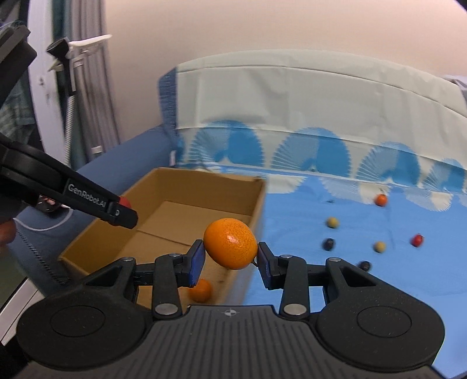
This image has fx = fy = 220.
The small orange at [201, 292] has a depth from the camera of 12 inches.
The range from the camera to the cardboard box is 22 inches.
